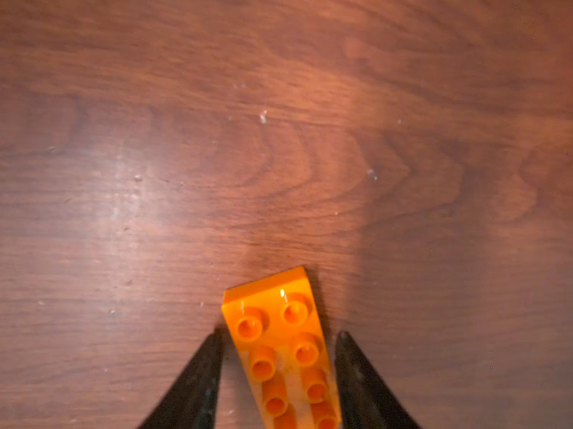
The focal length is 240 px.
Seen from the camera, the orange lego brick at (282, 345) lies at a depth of 3 inches.
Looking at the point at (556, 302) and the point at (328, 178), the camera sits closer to the point at (328, 178).
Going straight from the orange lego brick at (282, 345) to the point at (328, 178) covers 2 inches.
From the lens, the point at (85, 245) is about 3 inches away.
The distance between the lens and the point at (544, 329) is 5 inches.
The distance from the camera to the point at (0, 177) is 3 inches.
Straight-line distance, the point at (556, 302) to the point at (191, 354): 6 inches.
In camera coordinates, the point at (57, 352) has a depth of 4 inches.
